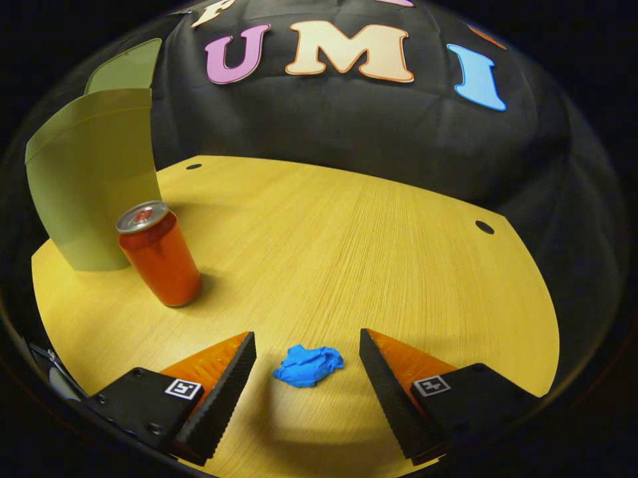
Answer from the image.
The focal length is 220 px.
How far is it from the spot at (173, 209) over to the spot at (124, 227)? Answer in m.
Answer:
0.270 m.
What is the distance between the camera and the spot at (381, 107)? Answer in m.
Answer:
0.454 m.
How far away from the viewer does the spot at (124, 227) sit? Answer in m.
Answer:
0.119 m.
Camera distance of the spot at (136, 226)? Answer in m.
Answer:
0.121 m.
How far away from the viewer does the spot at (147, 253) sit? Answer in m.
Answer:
0.132 m.
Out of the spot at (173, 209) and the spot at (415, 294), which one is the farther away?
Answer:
The spot at (173, 209).
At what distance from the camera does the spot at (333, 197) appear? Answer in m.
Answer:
0.417 m.
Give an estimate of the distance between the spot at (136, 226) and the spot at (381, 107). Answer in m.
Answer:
0.583 m.
